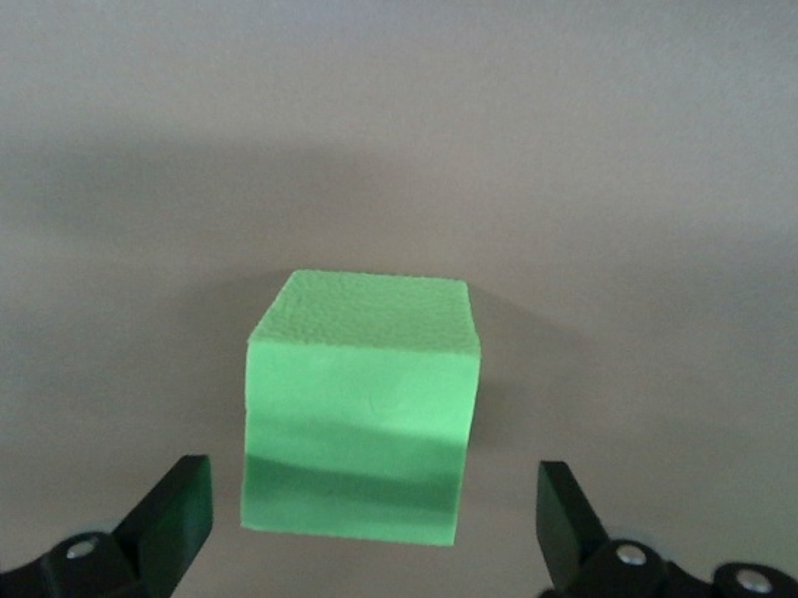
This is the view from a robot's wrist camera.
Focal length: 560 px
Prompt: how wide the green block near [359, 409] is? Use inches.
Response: 2

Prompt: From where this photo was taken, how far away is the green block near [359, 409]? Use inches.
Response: 5

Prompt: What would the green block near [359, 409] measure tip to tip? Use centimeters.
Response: 8

